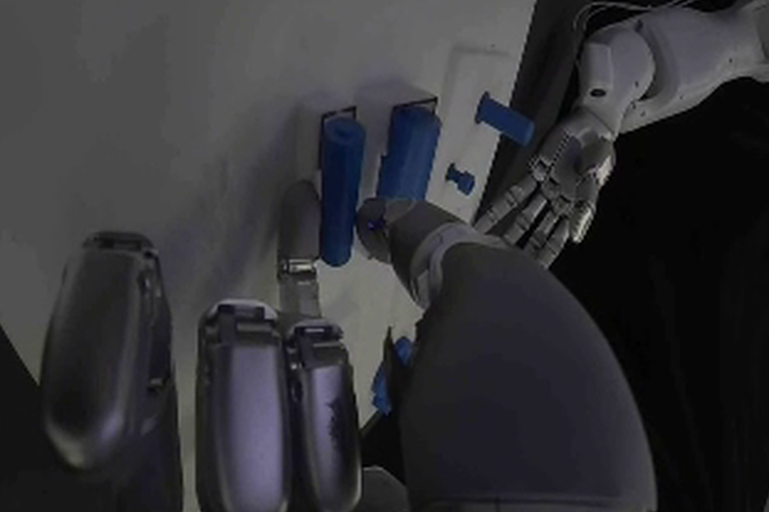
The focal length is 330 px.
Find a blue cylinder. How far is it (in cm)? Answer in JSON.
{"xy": [406, 166], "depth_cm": 14.5}
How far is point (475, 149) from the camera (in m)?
0.286
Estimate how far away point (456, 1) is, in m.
0.167
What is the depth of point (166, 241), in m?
0.101
